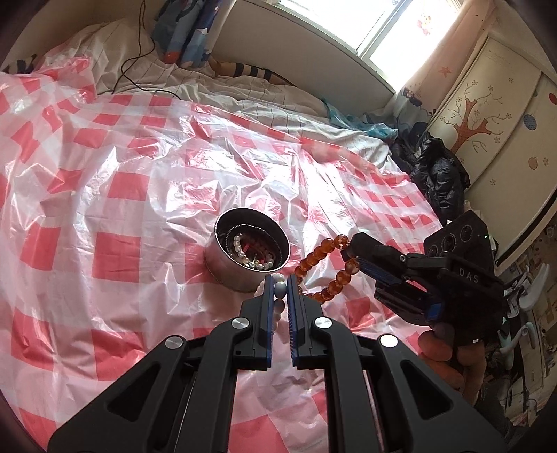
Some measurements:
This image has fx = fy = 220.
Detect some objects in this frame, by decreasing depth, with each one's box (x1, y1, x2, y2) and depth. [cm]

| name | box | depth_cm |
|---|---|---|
| teal plastic bag | [321, 99, 398, 144] | 102.2 |
| black puffer jacket | [410, 132, 470, 226] | 78.5 |
| pearl bracelet | [230, 233, 275, 270] | 26.9 |

